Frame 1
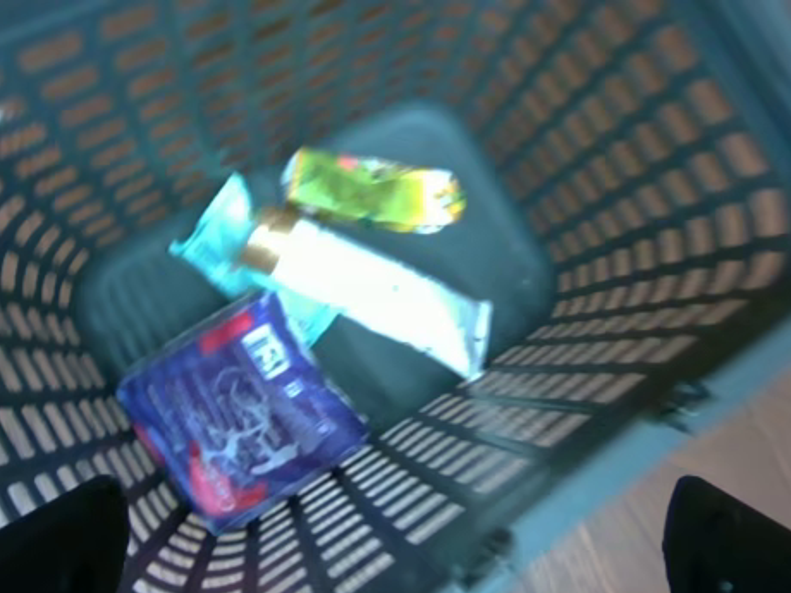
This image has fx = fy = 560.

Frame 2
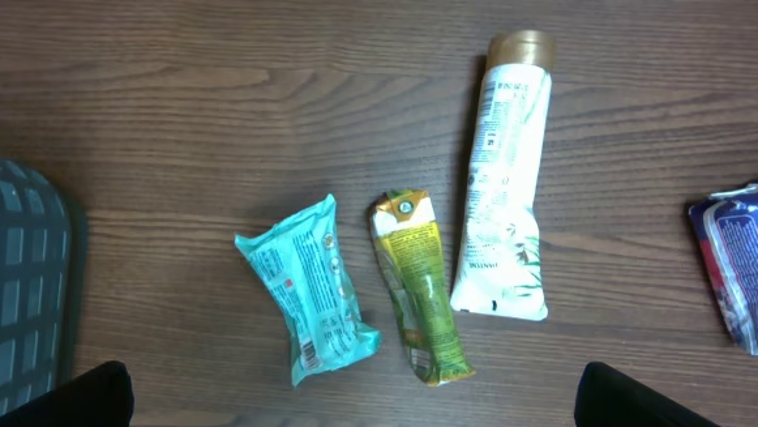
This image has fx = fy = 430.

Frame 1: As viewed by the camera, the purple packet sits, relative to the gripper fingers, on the left.
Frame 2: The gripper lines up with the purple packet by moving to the right.
